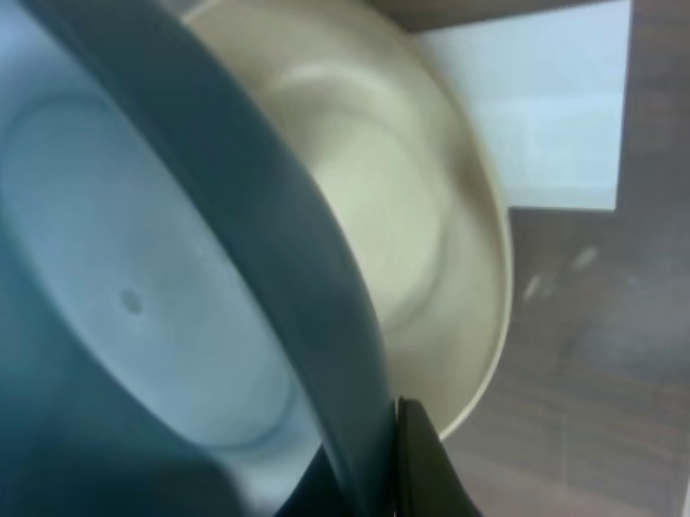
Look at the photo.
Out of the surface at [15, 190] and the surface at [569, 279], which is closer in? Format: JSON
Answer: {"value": "surface at [15, 190]"}
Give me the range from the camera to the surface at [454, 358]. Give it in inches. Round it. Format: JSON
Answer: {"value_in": 9}
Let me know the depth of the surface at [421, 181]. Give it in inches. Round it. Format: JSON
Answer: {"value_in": 8}
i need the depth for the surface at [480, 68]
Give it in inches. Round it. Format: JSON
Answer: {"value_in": 7}
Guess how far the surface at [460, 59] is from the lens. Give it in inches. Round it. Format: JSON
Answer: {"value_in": 7}
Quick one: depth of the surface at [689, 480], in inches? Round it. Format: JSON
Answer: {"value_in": 7}
